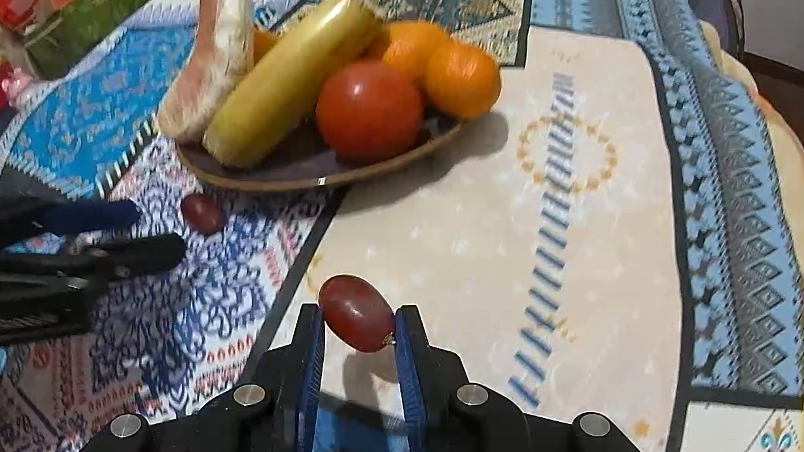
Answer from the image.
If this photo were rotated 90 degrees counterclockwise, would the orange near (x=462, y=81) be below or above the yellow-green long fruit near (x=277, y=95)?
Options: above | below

above

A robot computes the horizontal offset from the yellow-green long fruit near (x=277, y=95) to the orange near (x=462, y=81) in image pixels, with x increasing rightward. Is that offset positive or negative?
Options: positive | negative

positive

